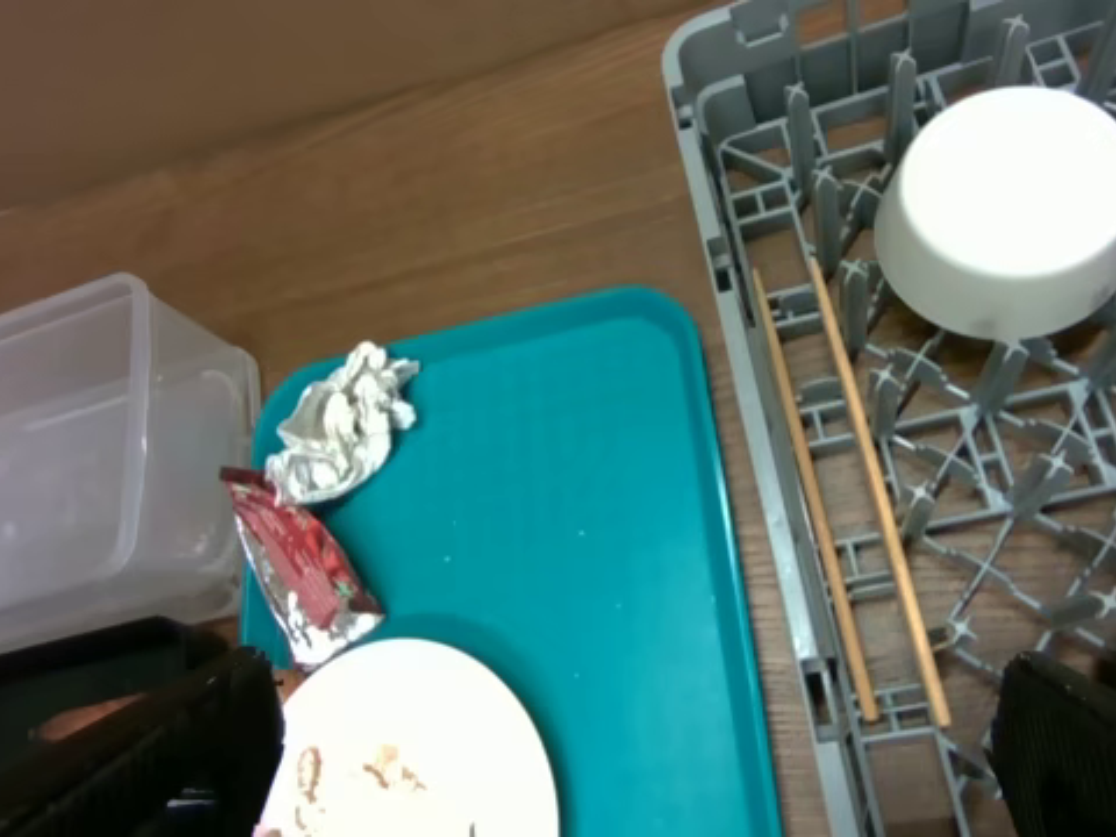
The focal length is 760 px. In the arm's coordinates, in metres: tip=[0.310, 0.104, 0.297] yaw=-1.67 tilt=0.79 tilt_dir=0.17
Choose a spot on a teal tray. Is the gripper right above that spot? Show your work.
Teal tray: at (535, 535)
Where the gripper would land: (792, 675)
Gap right in the picture ≈ -0.140 m
Gap up in the picture ≈ 0.074 m
Picture right, in the arm's axes = (cos(yaw), sin(yaw)) = (cos(-1.67), sin(-1.67)) = (-0.099, -0.995)
Picture up, in the arm's axes = (-sin(yaw), cos(yaw)) = (0.995, -0.099)
Move = gap right × picture right + gap up × picture up = -0.140 × (-0.099, -0.995) + 0.074 × (0.995, -0.099) = (0.087, 0.132) m
Target = tip + move = (0.310, 0.104) + (0.087, 0.132) = (0.397, 0.236) m
Length of the move = √(0.087² + 0.132²) = 0.158 m
Lined up (within 0.02 m)? 0.158 ≥ 0.02, so no
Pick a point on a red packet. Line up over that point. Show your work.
Red packet: at (328, 612)
Where the gripper would land: (792, 675)
Gap right in the picture ≈ -0.248 m
Gap up in the picture ≈ 0.030 m
Picture right, in the arm's axes = (cos(yaw), sin(yaw)) = (cos(-1.67), sin(-1.67)) = (-0.099, -0.995)
Picture up, in the arm's axes = (-sin(yaw), cos(yaw)) = (0.995, -0.099)
Move = gap right × picture right + gap up × picture up = -0.248 × (-0.099, -0.995) + 0.030 × (0.995, -0.099) = (0.054, 0.244) m
Target = tip + move = (0.310, 0.104) + (0.054, 0.244) = (0.364, 0.348) m
Length of the move = √(0.054² + 0.244²) = 0.250 m
Lined up already (within 0.02 m)? 0.250 ≥ 0.02, so no
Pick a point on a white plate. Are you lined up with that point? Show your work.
White plate: at (405, 696)
Where the gripper would land: (792, 675)
Gap right in the picture ≈ -0.210 m
Gap up in the picture ≈ -0.014 m
Picture right, in the arm's axes = (cos(yaw), sin(yaw)) = (cos(-1.67), sin(-1.67)) = (-0.099, -0.995)
Picture up, in the arm's axes = (-sin(yaw), cos(yaw)) = (0.995, -0.099)
Move = gap right × picture right + gap up × picture up = -0.210 × (-0.099, -0.995) + (-0.014) × (0.995, -0.099) = (0.007, 0.210) m
Target = tip + move = (0.310, 0.104) + (0.007, 0.210) = (0.317, 0.314) m
Length of the move = √(0.007² + 0.210²) = 0.210 m
Lined up (within 0.02 m)? 0.210 ≥ 0.02, so no
